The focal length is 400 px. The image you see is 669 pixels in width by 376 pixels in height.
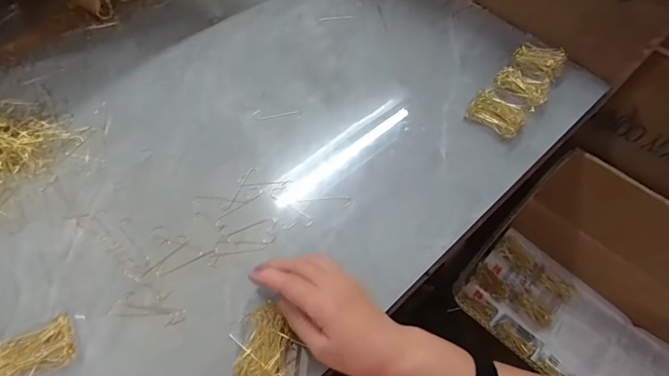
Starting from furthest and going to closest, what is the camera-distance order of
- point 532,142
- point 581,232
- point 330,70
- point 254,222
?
1. point 581,232
2. point 330,70
3. point 532,142
4. point 254,222

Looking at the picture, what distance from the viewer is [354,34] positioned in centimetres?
62.8

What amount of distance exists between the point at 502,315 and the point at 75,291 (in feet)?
2.25

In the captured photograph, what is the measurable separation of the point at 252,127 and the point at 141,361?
28.9 cm

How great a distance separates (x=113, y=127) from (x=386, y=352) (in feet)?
1.40

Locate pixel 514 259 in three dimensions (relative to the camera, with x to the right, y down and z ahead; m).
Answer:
(0.365, 0.145, 0.814)

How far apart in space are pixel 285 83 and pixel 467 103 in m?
0.25

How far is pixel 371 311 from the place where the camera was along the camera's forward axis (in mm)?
352

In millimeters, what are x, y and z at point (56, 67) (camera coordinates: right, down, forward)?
(-394, -171, 568)

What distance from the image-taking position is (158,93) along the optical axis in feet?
1.78

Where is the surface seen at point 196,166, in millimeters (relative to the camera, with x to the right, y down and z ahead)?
(-167, -26, 486)

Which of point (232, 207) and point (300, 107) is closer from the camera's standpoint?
point (232, 207)

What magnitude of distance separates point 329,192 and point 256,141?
11.9 cm

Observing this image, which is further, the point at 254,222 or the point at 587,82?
the point at 587,82

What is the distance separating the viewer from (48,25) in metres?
0.61

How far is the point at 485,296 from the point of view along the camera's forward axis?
76.8 centimetres

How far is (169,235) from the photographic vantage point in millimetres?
436

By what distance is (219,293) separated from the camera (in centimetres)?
40.3

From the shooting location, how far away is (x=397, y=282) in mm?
419

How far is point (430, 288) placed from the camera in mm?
530

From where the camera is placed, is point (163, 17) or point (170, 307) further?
point (163, 17)

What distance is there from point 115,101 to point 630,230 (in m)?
0.78

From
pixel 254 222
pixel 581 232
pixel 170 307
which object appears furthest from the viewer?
pixel 581 232
